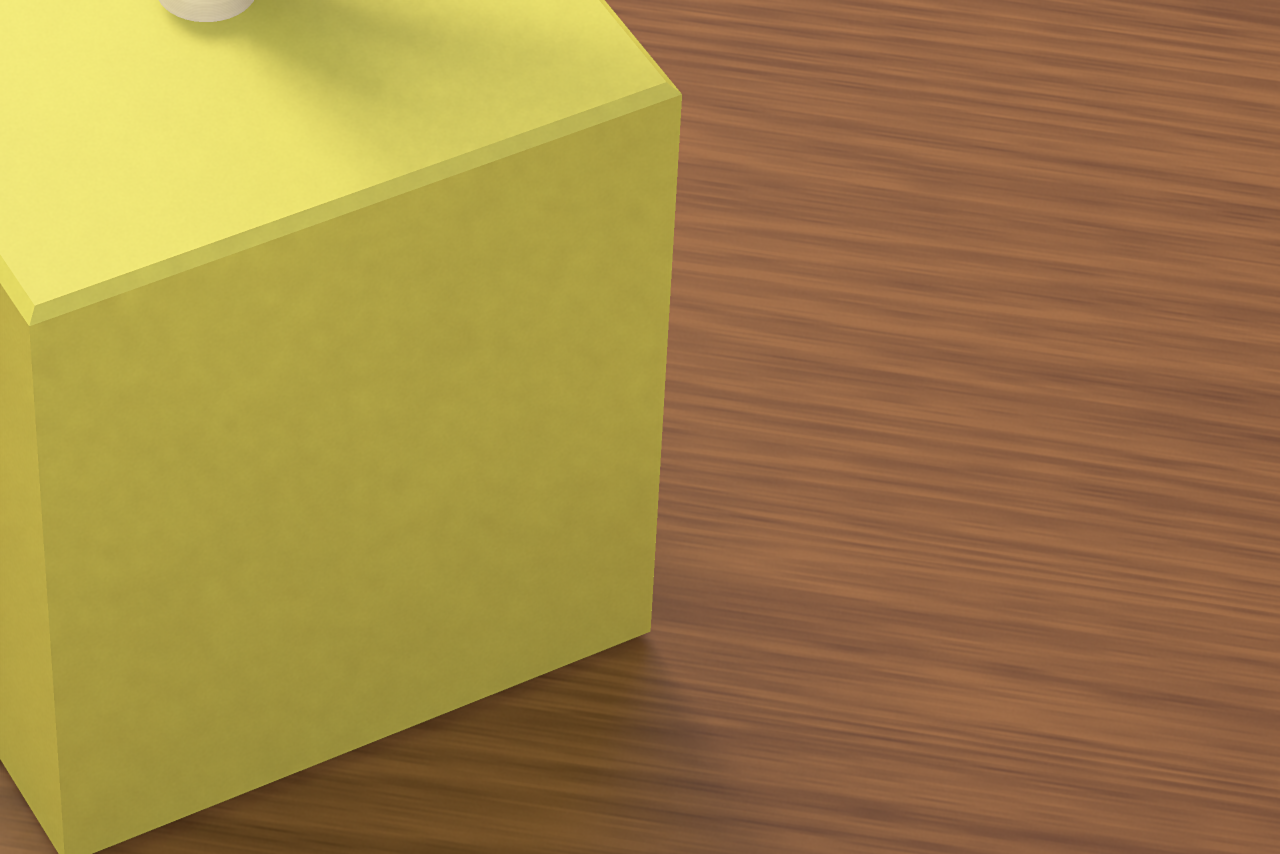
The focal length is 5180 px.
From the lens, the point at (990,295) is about 103.8 centimetres away.
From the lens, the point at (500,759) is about 94.9 centimetres away.
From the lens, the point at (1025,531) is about 99.3 centimetres away.
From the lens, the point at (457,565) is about 92.6 centimetres away.
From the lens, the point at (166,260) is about 83.7 centimetres away.
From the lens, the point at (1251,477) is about 100.6 centimetres away.
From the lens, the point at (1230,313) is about 103.7 centimetres away.
